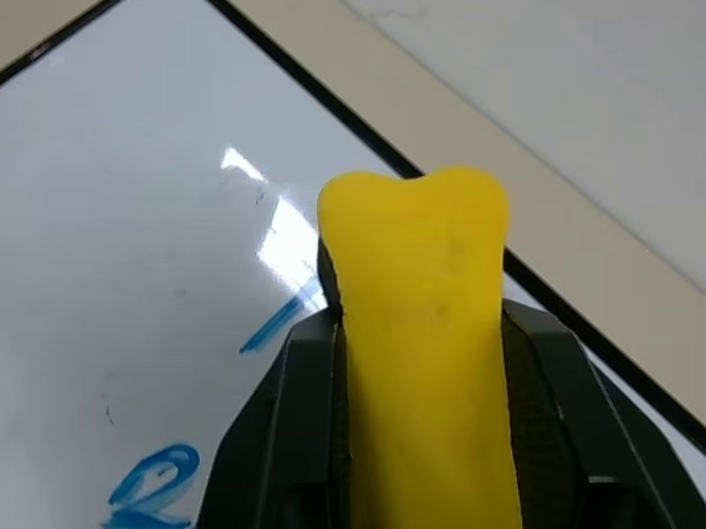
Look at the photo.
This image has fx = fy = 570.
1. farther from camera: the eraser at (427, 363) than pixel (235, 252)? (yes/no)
no
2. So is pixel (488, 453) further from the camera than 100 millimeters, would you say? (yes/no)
no
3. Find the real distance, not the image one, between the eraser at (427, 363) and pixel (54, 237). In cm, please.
Roughly 10.6 centimeters.
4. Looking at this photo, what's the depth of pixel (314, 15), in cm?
The depth is 16.4 centimeters.
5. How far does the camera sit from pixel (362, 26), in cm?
16.1 centimeters, roughly.
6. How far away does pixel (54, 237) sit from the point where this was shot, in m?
Around 0.144 meters.
